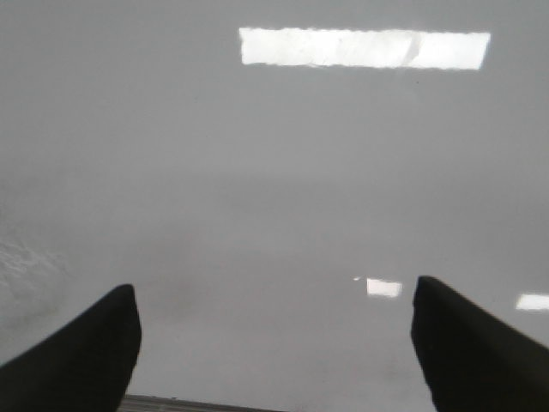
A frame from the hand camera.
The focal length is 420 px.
Q: Can you tell me which is farther away, the point at (120, 103) or the point at (473, 382)?
A: the point at (120, 103)
Q: Q: distance between the point at (405, 24) and the point at (473, 382)?
A: 26.6 cm
Q: Calculate the distance from the point at (162, 383) to the point at (24, 156).
A: 18.8 cm
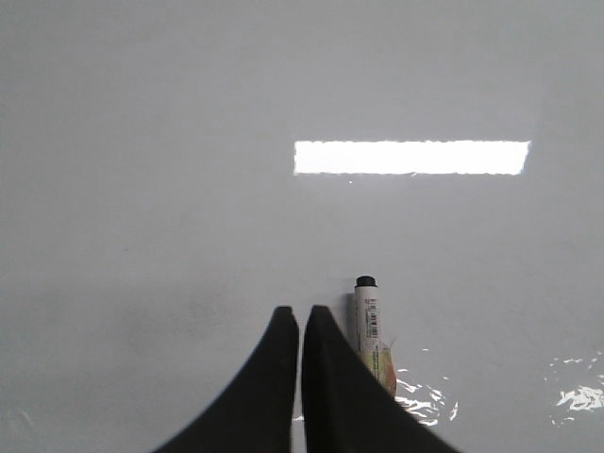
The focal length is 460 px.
Q: Q: distance between the point at (190, 283) and the point at (322, 172)?
A: 13.2 cm
Q: Calculate the distance from the point at (308, 62) to the point at (167, 342).
A: 25.0 cm
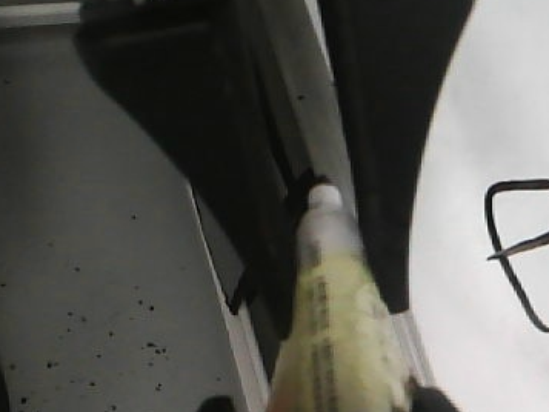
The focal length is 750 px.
Q: Q: distance between the point at (31, 395) and the point at (82, 31)?
A: 100.9 cm
Q: Calculate the distance from the point at (276, 29) to the point at (162, 234).
A: 85.7 cm
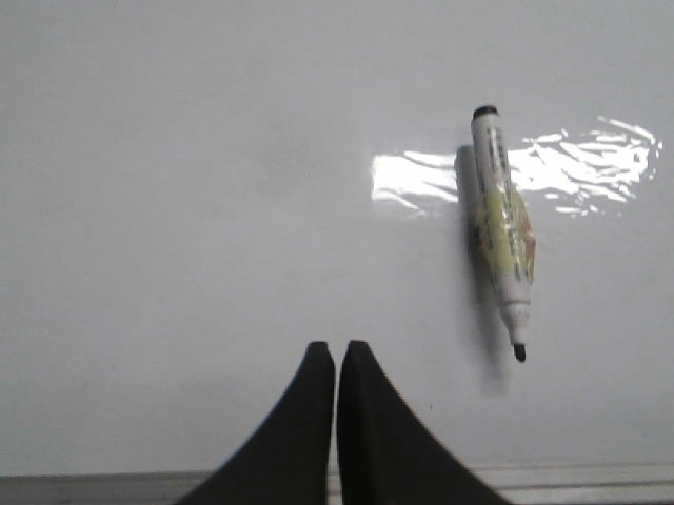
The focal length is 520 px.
Q: Q: distance between the point at (312, 200) and the point at (80, 311)?
A: 13.0 cm
Q: Calculate the distance from the point at (351, 140) to the point at (380, 369).
A: 21.8 cm
